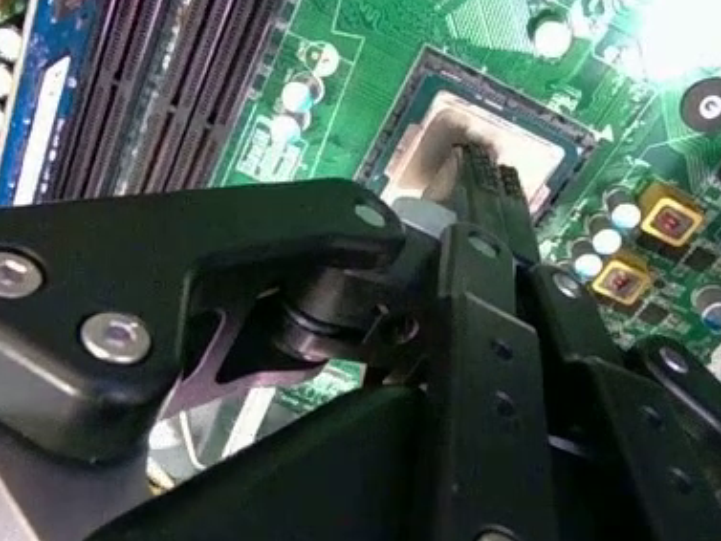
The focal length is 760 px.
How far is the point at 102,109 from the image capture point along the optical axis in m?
0.163

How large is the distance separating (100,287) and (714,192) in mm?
137

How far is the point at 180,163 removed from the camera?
0.556 feet

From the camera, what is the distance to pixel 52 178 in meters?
0.173

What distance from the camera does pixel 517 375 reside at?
8.9cm

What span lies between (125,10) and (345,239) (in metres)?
0.079

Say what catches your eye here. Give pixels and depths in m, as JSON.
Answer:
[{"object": "cpu", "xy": [425, 148], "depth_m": 0.161}]

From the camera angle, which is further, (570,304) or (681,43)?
(681,43)

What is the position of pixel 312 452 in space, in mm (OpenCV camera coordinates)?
(-5, 18, 75)

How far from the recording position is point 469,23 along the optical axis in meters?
0.150

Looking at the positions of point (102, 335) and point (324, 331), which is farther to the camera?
point (324, 331)

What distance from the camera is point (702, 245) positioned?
17.1 centimetres

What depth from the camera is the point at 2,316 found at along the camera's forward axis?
0.070 m

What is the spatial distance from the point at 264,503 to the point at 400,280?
0.164 feet

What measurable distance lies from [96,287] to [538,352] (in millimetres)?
52

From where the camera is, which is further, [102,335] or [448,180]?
[448,180]

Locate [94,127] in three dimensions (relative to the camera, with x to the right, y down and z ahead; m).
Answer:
(-0.057, -0.031, 0.166)

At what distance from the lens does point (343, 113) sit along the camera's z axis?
0.539 ft
